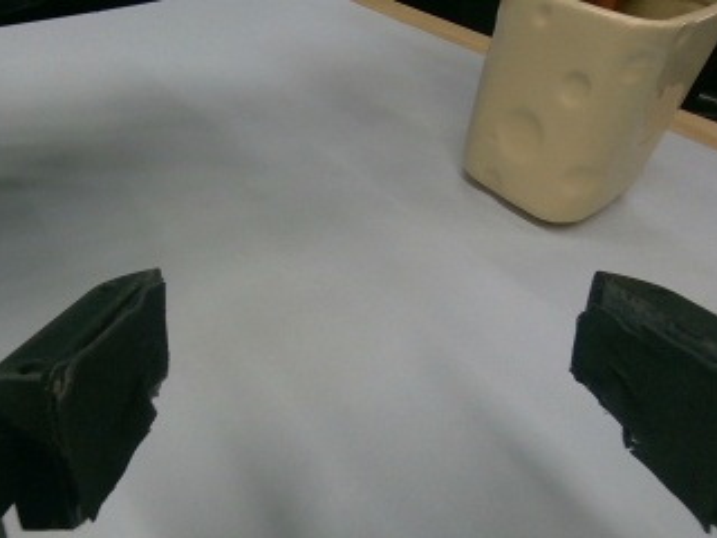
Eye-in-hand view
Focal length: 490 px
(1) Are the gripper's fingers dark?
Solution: Yes, they are dark.
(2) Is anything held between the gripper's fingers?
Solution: No, nothing is held.
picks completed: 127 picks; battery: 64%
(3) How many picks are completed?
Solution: 127 picks have been completed.
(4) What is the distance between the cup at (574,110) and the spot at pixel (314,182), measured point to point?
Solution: approx 14.3 cm
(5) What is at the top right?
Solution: It is a cream-coloured container with round dimples, like a cup or holder.
